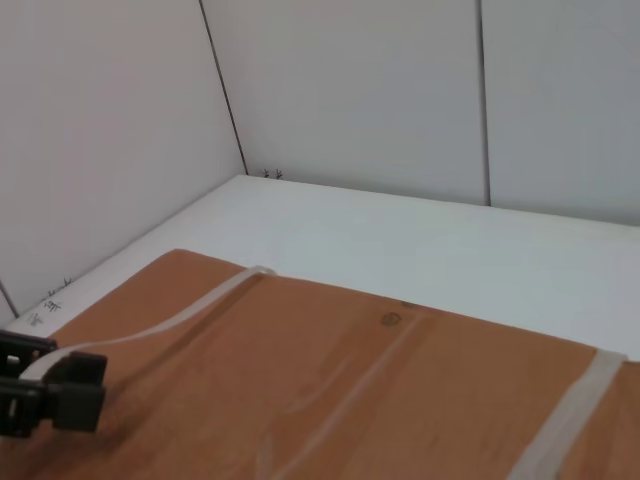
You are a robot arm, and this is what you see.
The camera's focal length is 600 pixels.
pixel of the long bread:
Can't see any long bread.
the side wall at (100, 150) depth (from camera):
74 centimetres.
